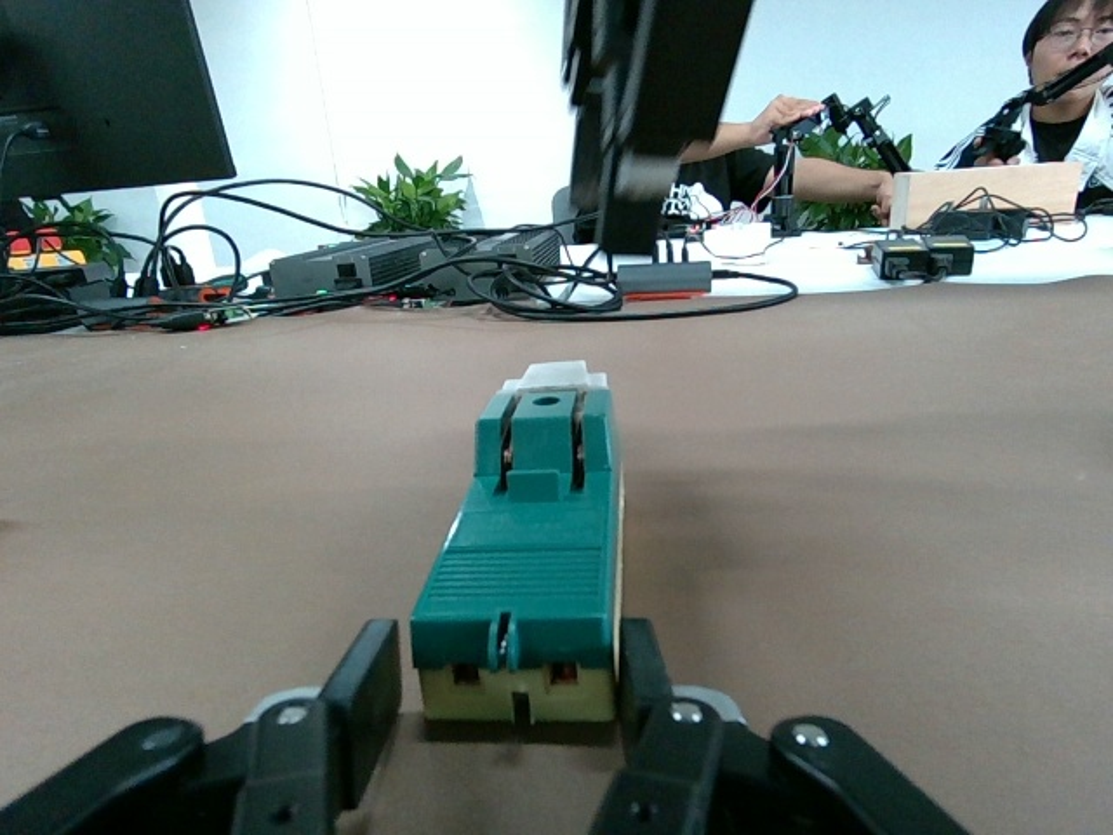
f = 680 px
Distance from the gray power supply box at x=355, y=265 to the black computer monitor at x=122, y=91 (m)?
0.351 m
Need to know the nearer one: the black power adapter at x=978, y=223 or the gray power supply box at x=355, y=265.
the gray power supply box
